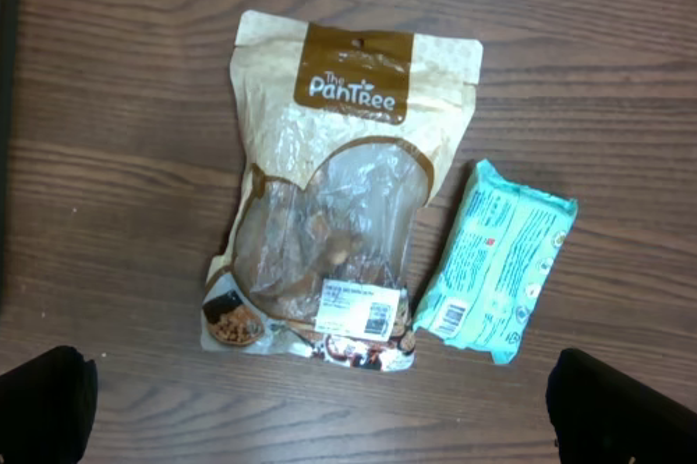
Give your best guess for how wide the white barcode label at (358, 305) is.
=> Roughly 48 millimetres
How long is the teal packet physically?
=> Roughly 116 millimetres
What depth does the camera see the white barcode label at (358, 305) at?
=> Roughly 289 millimetres
